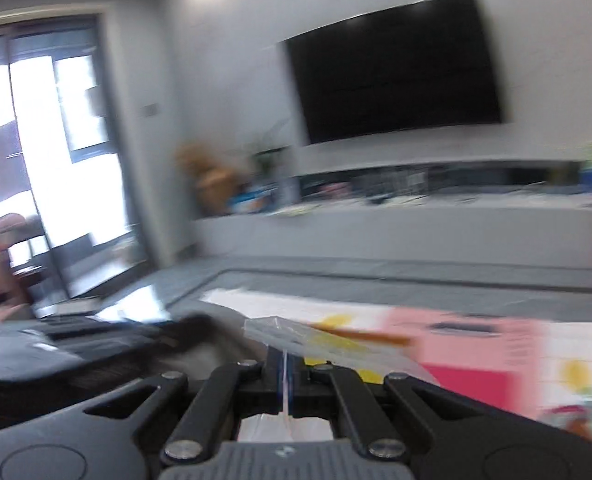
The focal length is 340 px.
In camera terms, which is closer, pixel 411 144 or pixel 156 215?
pixel 411 144

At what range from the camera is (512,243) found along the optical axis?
1426mm

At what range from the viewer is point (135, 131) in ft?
7.754

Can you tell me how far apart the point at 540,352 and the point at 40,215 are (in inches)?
106.93

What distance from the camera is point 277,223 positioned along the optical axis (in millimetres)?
2183

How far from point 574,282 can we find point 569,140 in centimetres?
71.1

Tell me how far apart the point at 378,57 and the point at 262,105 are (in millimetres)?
886

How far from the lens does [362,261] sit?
6.338 ft

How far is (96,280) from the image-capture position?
234.8 cm

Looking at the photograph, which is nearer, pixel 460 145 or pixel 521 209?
pixel 521 209

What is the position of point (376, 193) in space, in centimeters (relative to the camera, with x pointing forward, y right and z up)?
(199.0, 47.3, 27.6)

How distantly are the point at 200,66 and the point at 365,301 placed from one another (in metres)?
2.098

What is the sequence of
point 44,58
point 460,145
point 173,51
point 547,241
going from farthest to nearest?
point 173,51, point 44,58, point 460,145, point 547,241

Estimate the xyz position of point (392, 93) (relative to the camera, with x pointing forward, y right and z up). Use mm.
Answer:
(1651, 501, 773)

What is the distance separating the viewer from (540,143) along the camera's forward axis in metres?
1.385

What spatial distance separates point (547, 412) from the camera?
0.285 metres

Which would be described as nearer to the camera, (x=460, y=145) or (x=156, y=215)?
(x=460, y=145)

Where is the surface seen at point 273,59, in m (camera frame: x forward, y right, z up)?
(2.027, -0.138, 1.174)

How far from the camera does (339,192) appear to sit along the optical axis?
2152 millimetres

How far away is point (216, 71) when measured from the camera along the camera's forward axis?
2.293m

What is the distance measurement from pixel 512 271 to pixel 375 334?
1394 millimetres

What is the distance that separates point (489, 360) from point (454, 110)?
1454mm

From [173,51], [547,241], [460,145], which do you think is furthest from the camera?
[173,51]
